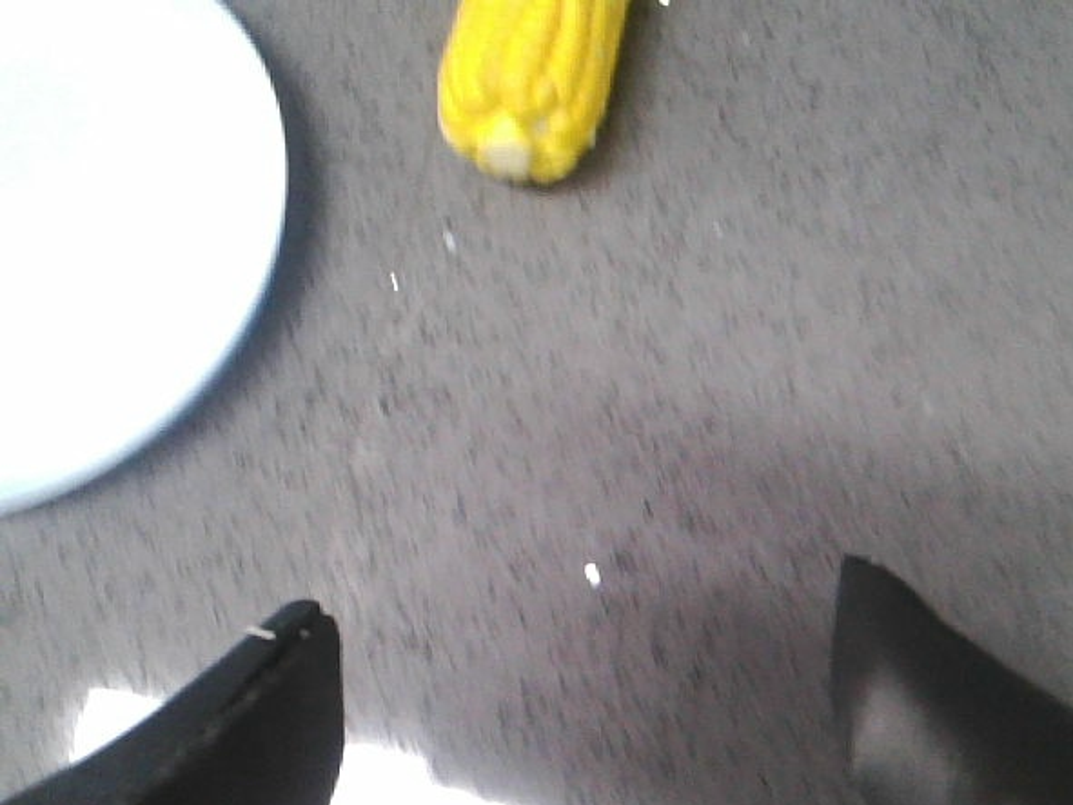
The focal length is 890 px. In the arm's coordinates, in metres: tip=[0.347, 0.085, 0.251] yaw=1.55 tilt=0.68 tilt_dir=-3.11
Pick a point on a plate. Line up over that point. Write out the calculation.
Plate: at (142, 146)
Where the gripper would land: (619, 689)
Error right in the picture ~ -0.148 m
Error up in the picture ~ 0.169 m
Picture right, in the arm's axes = (cos(yaw), sin(yaw)) = (cos(1.55), sin(1.55)) = (0.021, 1.000)
Picture up, in the arm's axes = (-sin(yaw), cos(yaw)) = (-1.000, 0.021)
Move = error right * picture right + error up * picture up = -0.148 * (0.021, 1.000) + 0.169 * (-1.000, 0.021) = (-0.172, -0.144) m
Goal = tip + move = (0.347, 0.085) + (-0.172, -0.144) = (0.175, -0.059) m
Distance to move = sqrt((-0.172)**2 + (-0.144)**2) = 0.224 m
Lined up before the move (within 0.02 m)? 0.224 >= 0.02, so no
